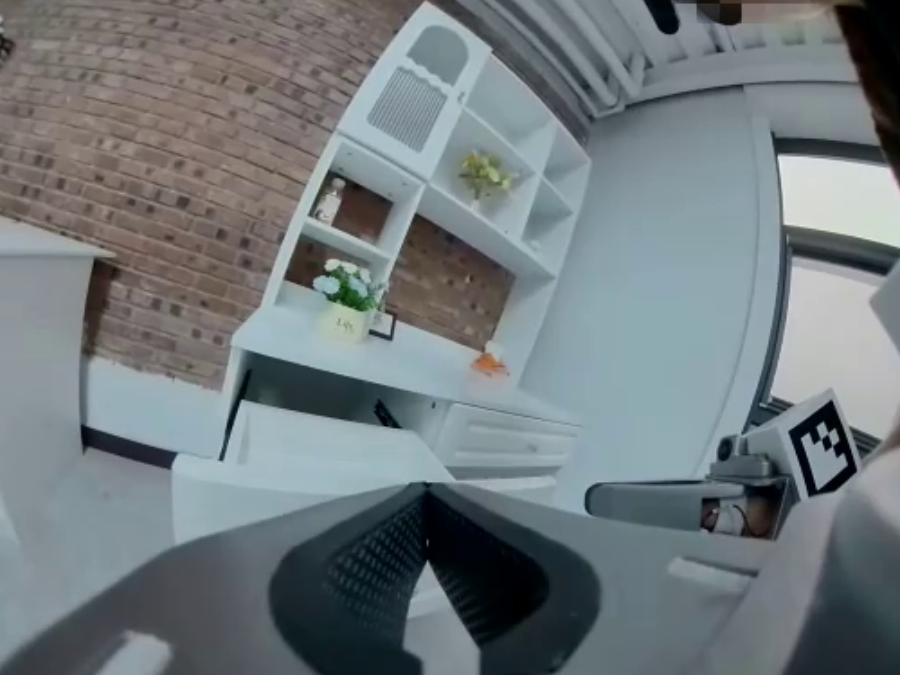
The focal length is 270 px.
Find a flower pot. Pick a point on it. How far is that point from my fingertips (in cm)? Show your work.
Where the fingertips would meet: at (445, 475), depth ~ 11.0 cm
Flower pot: at (344, 324), depth ~ 61.9 cm
Ahead = object depth - fingertip depth = 61.9 - 11.0 = 50.9 cm
Right of the fingertips ~ -20.0 cm
Down from the fingertips ~ -11.5 cm
Total distance = sqrt(ahead**2 + right**2 + down**2) = sqrt(50.9**2 + (-20.0)**2 + (-11.5)**2) = 55.9 cm
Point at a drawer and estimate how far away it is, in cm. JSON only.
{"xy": [485, 440], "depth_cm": 59.4}
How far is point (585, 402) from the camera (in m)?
1.18
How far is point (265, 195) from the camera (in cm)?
79.0
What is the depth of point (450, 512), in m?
0.08
